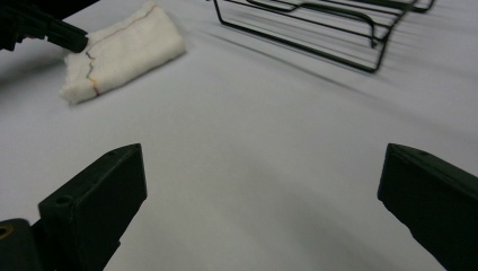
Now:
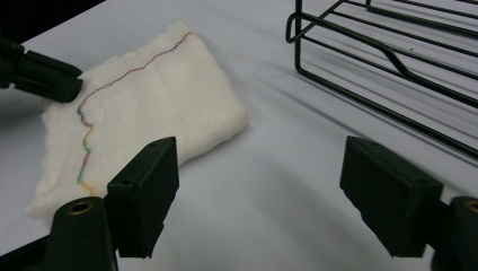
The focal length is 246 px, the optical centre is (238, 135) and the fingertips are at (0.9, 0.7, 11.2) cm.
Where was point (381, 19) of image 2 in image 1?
out of view
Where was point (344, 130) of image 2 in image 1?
[251, 51]
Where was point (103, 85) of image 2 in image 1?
[101, 38]
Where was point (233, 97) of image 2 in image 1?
[177, 35]
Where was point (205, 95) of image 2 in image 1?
[161, 35]
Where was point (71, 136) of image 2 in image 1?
[82, 64]
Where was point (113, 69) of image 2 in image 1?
[108, 31]
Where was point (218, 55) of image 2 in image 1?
[175, 20]
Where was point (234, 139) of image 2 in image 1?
[177, 58]
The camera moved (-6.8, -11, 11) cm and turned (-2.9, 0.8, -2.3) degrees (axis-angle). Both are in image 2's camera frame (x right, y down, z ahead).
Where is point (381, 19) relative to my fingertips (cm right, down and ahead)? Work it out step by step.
Same point in image 1: out of view, so can't triangulate
Depth by eye: about 22.0 cm
Right of the camera: about 12.9 cm
Down from the camera: about -10.5 cm
From the fingertips = (right, down, depth) - fingertips = (12.9, -10.5, 22.0) - (0.9, 0.7, 11.2) = (12.0, -11.2, 10.8) cm
If I closed now, would that point be between the fingertips? no
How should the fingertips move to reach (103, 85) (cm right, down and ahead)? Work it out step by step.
Same point in image 1: (101, 38)
Lens distortion: small
Corrected for the turn = (101, 38) rotated by (2.9, -0.8, 2.3) degrees = (98, 17)
Disparity in y = 17 - 85 = -68 px
Pixels from centre = 17 - 135 = -118 px
Depth = (focal length * move down - pixels from centre * move ahead) / disparity = (246 * (-11) - (-118) * 11) / (-68) = (-2706 - (-1298)) / (-68) = -1408 / (-68) = 20.7 cm
Right of the camera: about -11.5 cm
Down from the camera: about -4.3 cm
From the fingertips = (right, down, depth) - fingertips = (-11.5, -4.3, 20.7) - (0.9, 0.7, 11.2) = (-12.4, -5.0, 9.5) cm
If I closed now, would that point be between the fingertips? no
